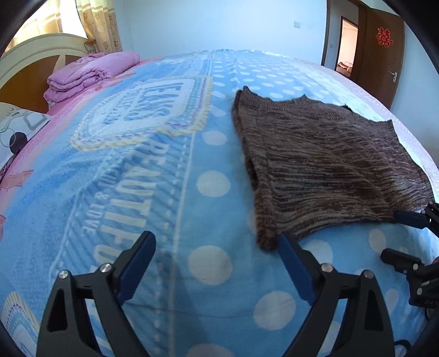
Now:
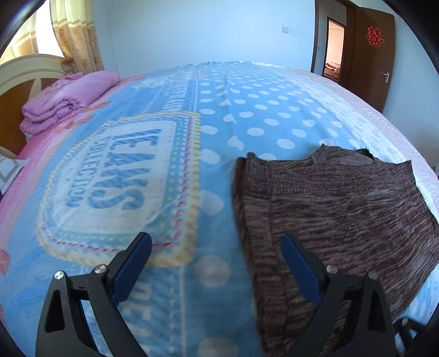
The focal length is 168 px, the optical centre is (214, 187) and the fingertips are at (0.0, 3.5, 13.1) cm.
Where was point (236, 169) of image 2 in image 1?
[236, 97]
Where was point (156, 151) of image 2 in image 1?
[179, 93]
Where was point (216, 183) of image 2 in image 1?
[222, 104]
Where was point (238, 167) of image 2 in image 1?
[237, 95]
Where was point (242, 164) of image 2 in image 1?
[239, 94]
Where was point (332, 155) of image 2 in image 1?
[312, 103]
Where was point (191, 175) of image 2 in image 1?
[205, 100]
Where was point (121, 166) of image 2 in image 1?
[152, 101]
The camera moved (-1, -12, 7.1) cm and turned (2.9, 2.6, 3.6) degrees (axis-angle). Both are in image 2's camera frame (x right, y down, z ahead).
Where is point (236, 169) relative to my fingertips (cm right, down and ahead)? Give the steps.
Match in image 1: (236, 97)
Lens distortion: too large to triangulate
Estimated depth ≈ 19.3 cm
Right of the camera = (x - centre x) · depth / focal length = (236 - 214) · 19.3 / 168 = 2.5 cm
Down from the camera = (y - centre y) · depth / focal length = (169 - 187) · 19.3 / 168 = -2.1 cm
From the fingertips = (right, down, depth) - fingertips = (2.5, -2.1, 19.3) - (0.0, 3.5, 13.1) = (2.5, -5.6, 6.2) cm
Would closing now pinch that exact spot? no
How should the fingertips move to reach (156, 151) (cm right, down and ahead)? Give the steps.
Match in image 1: (179, 93)
Lens distortion: too large to triangulate
Estimated depth ≈ 23.7 cm
Right of the camera ≈ -8.7 cm
Down from the camera ≈ -5.3 cm
From the fingertips = (right, down, depth) - fingertips = (-8.7, -5.3, 23.7) - (0.0, 3.5, 13.1) = (-8.7, -8.8, 10.6) cm
Would closing now pinch that exact spot? no
